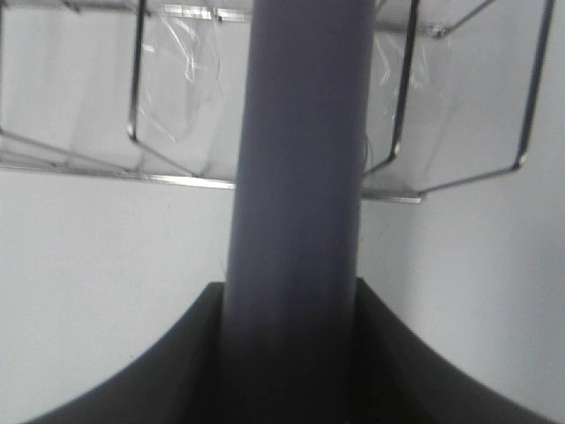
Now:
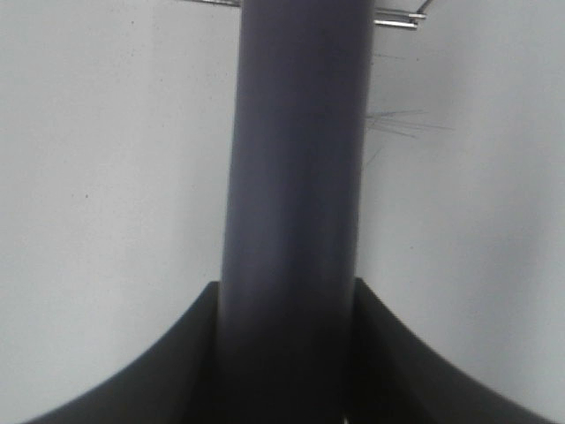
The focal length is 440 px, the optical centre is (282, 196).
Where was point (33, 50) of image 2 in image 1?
[91, 233]
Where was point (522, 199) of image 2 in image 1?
[539, 358]
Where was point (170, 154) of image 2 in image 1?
hidden
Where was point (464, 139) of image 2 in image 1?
[476, 300]
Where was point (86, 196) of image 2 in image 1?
[132, 355]
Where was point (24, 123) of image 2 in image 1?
[83, 294]
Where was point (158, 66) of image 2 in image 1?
[192, 242]
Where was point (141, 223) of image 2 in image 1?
hidden
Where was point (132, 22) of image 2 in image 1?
[171, 206]
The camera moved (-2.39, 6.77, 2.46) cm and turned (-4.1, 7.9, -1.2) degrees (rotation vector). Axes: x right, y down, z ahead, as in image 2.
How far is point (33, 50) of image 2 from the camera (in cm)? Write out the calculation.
In image 1: (91, 233)
Lens distortion: small
Corrected for the turn = (91, 233) rotated by (4.1, -7.9, 1.2) degrees = (14, 198)
Shift in y = 198 - 50 = 148 px
Pixels from centre = 198 - 196 = 2 px
Depth = (focal length * move down - pixels from centre * move ahead) / shift = (440 * 6.77 - 2 * 2.46) / 148 = (2978.8 - 4.92) / 148 = 2973.88 / 148 = 20.1 cm
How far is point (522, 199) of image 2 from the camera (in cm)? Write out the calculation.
In image 1: (539, 358)
Lens distortion: small
Corrected for the turn = (539, 358) rotated by (4.1, -7.9, 1.2) degrees = (456, 318)
Shift in y = 318 - 199 = 119 px
Pixels from centre = 318 - 196 = 122 px
Depth = (focal length * move down - pixels from centre * move ahead) / shift = (440 * 6.77 - 122 * 2.46) / 119 = (2978.8 - 300.12) / 119 = 2678.68 / 119 = 22.5 cm
